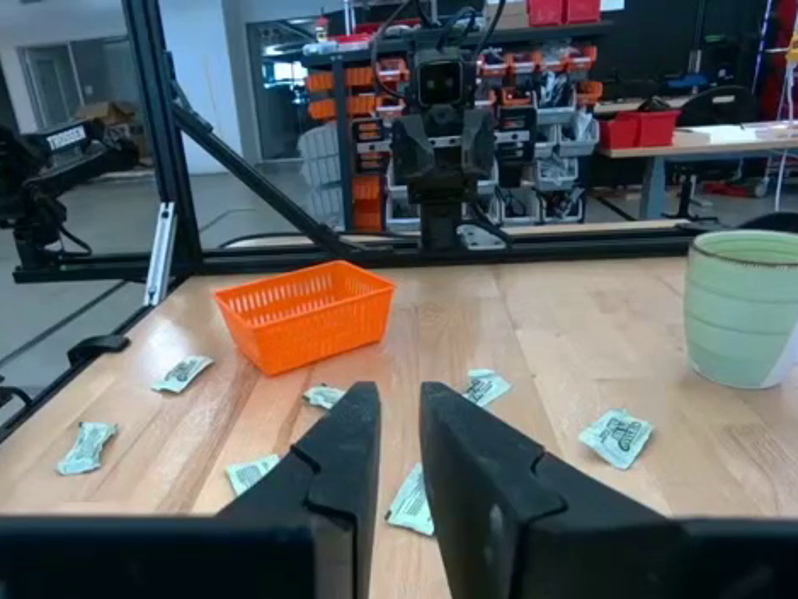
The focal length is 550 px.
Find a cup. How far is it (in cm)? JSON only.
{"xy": [764, 286], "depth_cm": 36.8}
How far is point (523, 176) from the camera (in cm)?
226.6
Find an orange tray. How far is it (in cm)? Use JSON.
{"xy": [307, 317], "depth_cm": 48.4}
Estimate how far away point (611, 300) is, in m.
0.585
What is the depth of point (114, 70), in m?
4.313
